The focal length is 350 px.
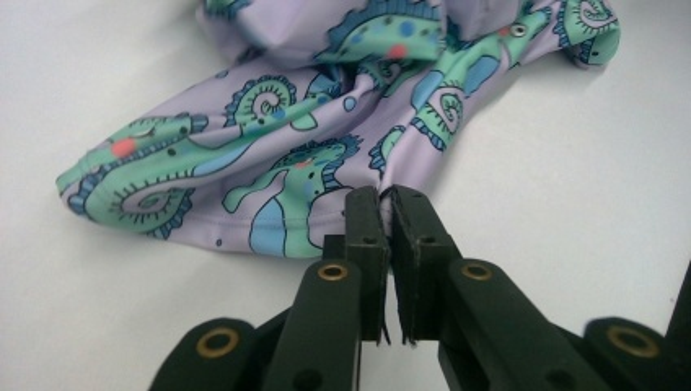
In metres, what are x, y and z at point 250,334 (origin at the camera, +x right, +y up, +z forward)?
(-0.016, -0.023, 0.058)

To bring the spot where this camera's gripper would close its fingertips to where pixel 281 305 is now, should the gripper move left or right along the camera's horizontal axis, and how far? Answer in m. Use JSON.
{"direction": "left", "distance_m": 0.034}

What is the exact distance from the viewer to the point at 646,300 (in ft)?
0.47

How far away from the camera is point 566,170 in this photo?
169 mm

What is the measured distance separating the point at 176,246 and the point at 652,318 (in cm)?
18.7

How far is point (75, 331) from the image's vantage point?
11.9 cm

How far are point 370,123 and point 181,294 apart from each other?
0.326ft

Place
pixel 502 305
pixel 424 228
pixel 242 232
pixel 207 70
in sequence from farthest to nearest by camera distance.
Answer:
pixel 207 70 → pixel 242 232 → pixel 424 228 → pixel 502 305

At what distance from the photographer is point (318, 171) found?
4.78 inches

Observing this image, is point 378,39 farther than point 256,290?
Yes

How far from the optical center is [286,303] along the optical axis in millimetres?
127

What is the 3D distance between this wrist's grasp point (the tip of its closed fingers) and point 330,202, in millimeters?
16

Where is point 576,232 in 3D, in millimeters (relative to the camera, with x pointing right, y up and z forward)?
(102, -16, 153)

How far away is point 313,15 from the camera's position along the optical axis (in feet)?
0.44

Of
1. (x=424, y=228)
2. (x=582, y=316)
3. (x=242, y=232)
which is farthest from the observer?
(x=582, y=316)

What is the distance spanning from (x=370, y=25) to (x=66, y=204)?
5.07 inches

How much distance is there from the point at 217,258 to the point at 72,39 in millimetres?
148

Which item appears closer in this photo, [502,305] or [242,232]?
[502,305]

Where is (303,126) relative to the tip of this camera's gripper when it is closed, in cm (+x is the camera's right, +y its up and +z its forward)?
(-2.6, 3.3, 2.1)

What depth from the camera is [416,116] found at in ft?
0.45

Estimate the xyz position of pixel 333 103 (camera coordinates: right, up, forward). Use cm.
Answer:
(-0.4, 3.7, 14.3)

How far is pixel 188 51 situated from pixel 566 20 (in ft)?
0.66

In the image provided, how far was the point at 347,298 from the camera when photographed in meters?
0.06

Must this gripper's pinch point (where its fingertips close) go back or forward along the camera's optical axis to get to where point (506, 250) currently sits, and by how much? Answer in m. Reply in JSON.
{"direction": "forward", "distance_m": 0.034}

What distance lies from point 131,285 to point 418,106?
12.7 centimetres

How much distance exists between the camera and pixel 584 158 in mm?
174
